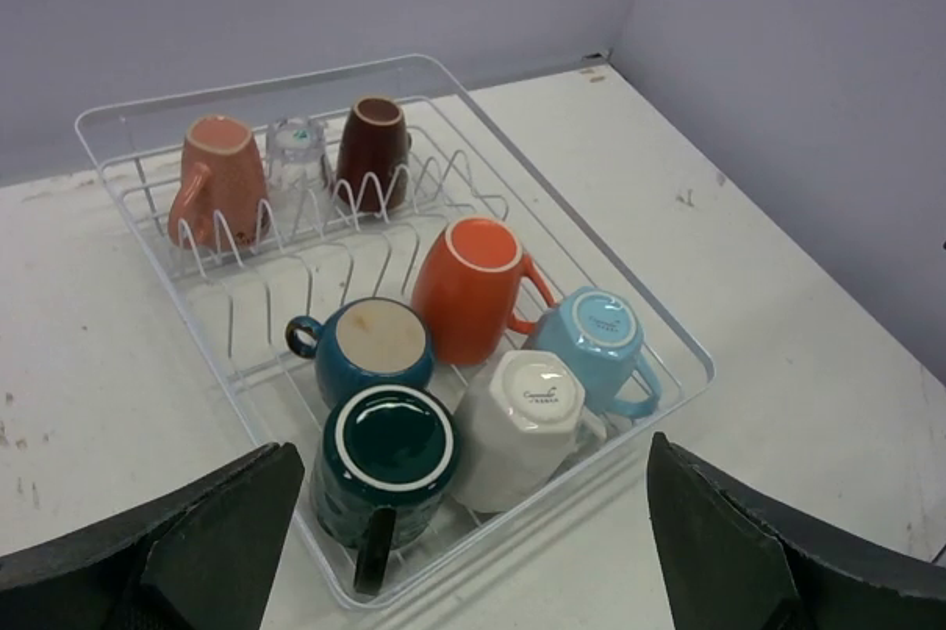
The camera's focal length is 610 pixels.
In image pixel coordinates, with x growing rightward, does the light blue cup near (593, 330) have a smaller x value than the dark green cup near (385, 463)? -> no
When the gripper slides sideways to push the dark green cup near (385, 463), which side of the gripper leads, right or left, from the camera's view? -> left
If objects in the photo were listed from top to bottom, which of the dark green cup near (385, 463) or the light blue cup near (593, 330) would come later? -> the dark green cup
